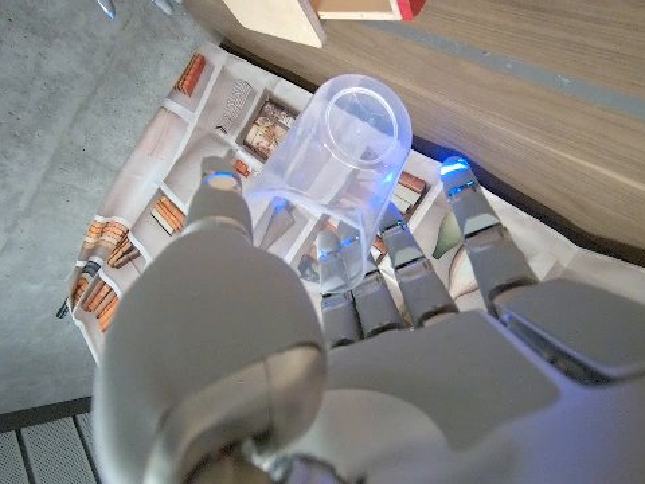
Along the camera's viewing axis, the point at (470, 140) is 46.2 centimetres out.
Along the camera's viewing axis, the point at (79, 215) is 94.3 centimetres out.
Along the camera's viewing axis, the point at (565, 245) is 44.5 centimetres out.
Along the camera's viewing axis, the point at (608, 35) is 23.4 centimetres out.
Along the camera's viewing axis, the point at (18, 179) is 78.4 centimetres out.
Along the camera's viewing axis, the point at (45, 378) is 114.6 centimetres out.
